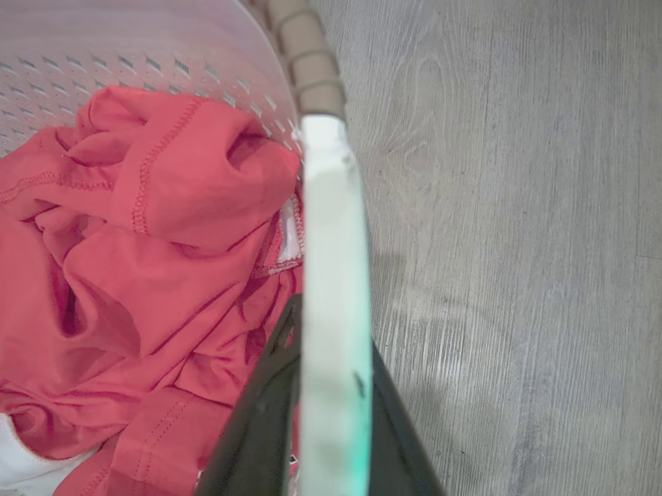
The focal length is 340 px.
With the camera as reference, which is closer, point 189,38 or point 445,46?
point 189,38

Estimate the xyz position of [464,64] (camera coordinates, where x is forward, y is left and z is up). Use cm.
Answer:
(42.4, -16.5, 22.8)

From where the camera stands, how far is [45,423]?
154 mm

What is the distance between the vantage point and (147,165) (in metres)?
0.117

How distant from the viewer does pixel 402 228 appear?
0.399 metres

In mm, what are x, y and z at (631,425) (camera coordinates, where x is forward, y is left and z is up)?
(364, -321, -190)

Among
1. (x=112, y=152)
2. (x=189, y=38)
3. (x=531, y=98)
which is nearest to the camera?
(x=189, y=38)

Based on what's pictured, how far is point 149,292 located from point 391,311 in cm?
28.8

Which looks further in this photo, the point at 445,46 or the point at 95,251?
the point at 445,46

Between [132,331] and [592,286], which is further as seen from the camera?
[592,286]

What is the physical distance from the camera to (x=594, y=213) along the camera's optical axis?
39.6cm

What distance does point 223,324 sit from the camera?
0.160 meters

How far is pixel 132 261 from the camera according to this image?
0.451 ft

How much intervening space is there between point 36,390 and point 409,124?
0.416 meters

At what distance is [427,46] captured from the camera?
16.86 inches

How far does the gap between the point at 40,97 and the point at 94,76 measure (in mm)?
38

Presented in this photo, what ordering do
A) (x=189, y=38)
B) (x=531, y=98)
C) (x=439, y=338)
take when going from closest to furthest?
(x=189, y=38)
(x=439, y=338)
(x=531, y=98)

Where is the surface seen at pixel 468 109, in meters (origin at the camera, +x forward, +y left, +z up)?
(0.416, -0.166, 0.167)

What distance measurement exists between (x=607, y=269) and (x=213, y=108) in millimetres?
447

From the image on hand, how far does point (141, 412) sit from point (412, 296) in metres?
0.297

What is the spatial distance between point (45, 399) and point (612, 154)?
0.563 metres

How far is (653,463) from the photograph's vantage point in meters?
0.358

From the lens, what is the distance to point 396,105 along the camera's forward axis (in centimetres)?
41.9
